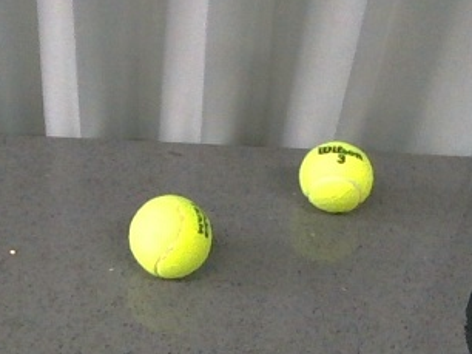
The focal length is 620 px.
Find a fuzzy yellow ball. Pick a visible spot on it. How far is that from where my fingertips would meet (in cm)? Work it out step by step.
Where the fingertips would meet: pixel (207, 298), depth ≈ 10.2 cm
Fuzzy yellow ball: pixel (337, 170), depth ≈ 57.3 cm
Forward = object depth - fingertip depth = 57.3 - 10.2 = 47.1 cm
Right of the fingertips ≈ 16.2 cm
Down from the fingertips ≈ -1.9 cm
Distance = √(forward² + right² + down²) = √(47.1² + 16.2² + (-1.9)²) = 49.8 cm
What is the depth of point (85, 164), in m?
0.658
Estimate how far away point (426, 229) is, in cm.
59.1
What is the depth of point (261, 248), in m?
0.549
